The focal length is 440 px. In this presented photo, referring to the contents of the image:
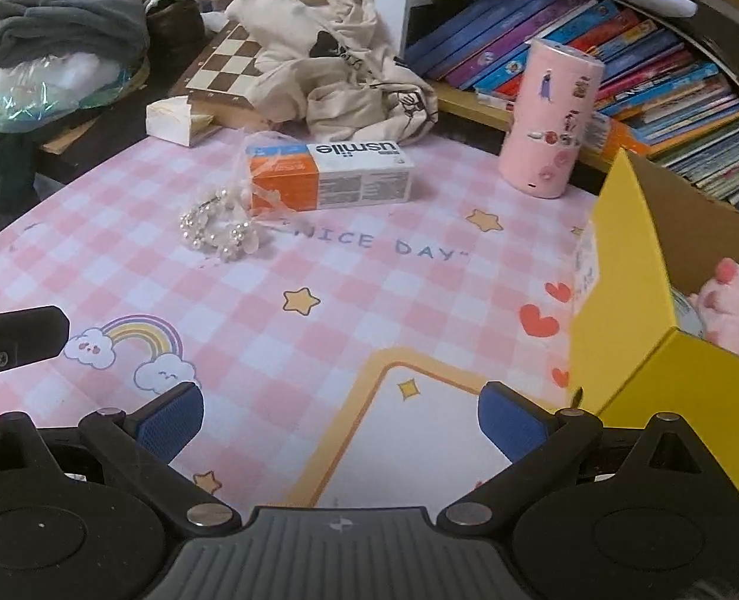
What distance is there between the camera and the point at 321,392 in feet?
0.853

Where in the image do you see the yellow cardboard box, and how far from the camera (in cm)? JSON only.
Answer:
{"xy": [667, 361], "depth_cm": 17.2}

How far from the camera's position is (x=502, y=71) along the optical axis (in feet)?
1.729

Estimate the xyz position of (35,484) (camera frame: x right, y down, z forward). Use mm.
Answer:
(-53, 31, 51)

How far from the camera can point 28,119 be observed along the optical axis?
1.101 feet

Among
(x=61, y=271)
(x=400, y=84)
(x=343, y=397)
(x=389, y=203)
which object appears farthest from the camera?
(x=400, y=84)

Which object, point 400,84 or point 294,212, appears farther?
point 400,84

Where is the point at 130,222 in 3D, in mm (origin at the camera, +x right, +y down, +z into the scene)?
(-210, -67, 346)

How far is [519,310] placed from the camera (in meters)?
0.330

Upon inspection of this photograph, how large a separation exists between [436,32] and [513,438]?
589mm

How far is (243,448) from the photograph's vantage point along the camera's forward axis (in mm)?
227

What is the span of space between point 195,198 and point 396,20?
1.059 feet

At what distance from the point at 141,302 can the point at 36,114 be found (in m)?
0.274

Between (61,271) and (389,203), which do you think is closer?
(61,271)

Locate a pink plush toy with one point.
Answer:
(732, 311)

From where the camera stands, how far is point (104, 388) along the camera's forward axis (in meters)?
0.234

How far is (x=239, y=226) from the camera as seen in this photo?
338mm

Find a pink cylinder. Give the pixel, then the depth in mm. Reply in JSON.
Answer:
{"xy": [551, 119], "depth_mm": 398}

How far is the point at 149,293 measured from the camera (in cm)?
29.3

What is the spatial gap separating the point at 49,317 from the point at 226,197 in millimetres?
247
